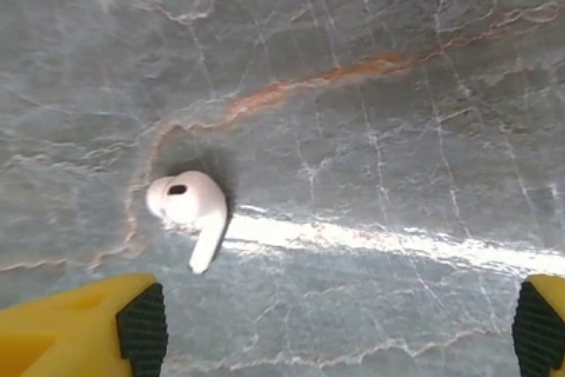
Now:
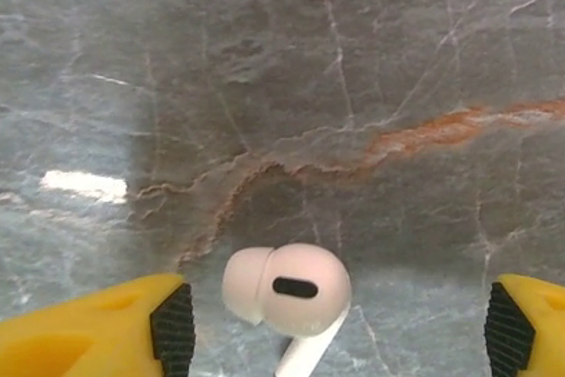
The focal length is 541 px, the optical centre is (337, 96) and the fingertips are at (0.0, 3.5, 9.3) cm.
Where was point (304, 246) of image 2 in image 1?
[190, 173]
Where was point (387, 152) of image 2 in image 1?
[238, 113]
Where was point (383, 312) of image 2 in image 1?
[253, 219]
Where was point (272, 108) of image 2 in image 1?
[170, 91]
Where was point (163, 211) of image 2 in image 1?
[121, 159]
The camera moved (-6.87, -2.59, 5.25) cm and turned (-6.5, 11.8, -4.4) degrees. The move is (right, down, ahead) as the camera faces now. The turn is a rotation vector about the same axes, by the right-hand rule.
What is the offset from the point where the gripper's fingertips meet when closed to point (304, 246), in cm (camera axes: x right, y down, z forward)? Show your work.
In image 1: (190, 173)
Lens distortion: small
Corrected for the turn = (190, 173) rotated by (6.5, -11.8, 4.4) degrees = (60, 98)
Shift in x = 60 - 304 = -244 px
Pixels from centre = 60 - 337 = -277 px
Depth = (focal length * move right - pixels from centre * move ahead) / shift = (541 * (-6.87) - (-277) * 5.25) / (-244) = (-3716.67 - (-1454.25)) / (-244) = -2262.42 / (-244) = 9.3 cm
Right of the camera = (x - centre x) * depth / focal length = (304 - 337) * 9.3 / 541 = -0.6 cm
Down from the camera = (y - centre y) * depth / focal length = (246 - 96) * 9.3 / 541 = 2.6 cm
From the fingertips = (right, down, depth) - fingertips = (-0.6, 2.6, 9.3) - (0.0, 3.5, 9.3) = (-0.6, -0.9, 0.0) cm
Between the fingers? yes
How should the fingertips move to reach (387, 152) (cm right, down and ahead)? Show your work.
In image 1: (238, 113)
Lens distortion: small
Corrected for the turn = (238, 113) rotated by (6.5, -11.8, 4.4) degrees = (117, 38)
Shift in x = 117 - 387 = -270 px
Pixels from centre = 117 - 337 = -220 px
Depth = (focal length * move right - pixels from centre * move ahead) / shift = (541 * (-6.87) - (-220) * 5.25) / (-270) = (-3716.67 - (-1155)) / (-270) = -2561.67 / (-270) = 9.5 cm
Right of the camera = (x - centre x) * depth / focal length = (387 - 337) * 9.5 / 541 = 0.9 cm
Down from the camera = (y - centre y) * depth / focal length = (152 - 96) * 9.5 / 541 = 1.0 cm
From the fingertips = (right, down, depth) - fingertips = (0.9, 1.0, 9.5) - (0.0, 3.5, 9.3) = (0.9, -2.5, 0.2) cm
Between the fingers? no
